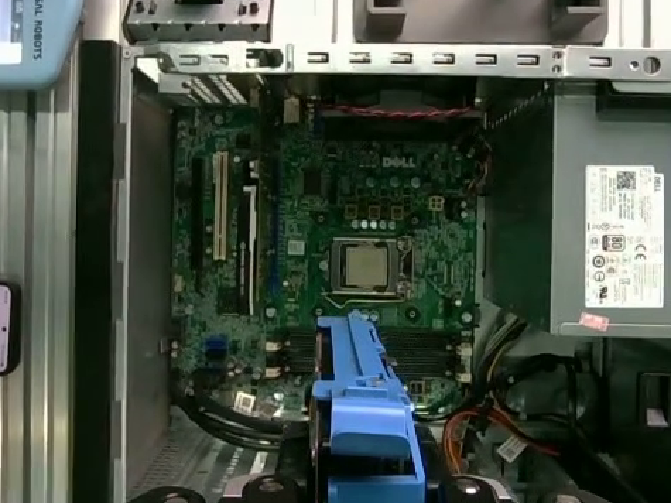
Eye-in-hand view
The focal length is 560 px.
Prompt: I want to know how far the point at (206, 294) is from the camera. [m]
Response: 0.450

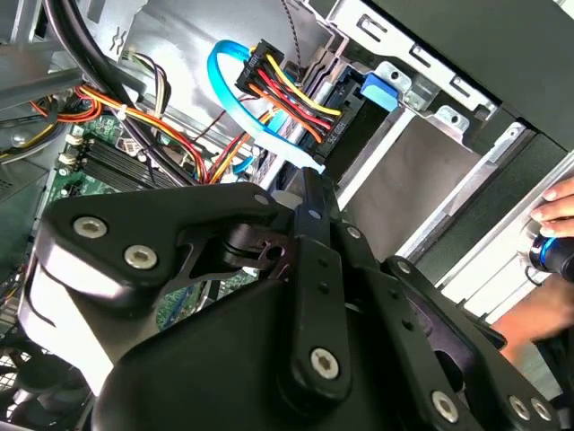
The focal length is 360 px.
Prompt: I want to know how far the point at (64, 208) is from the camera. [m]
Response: 0.074

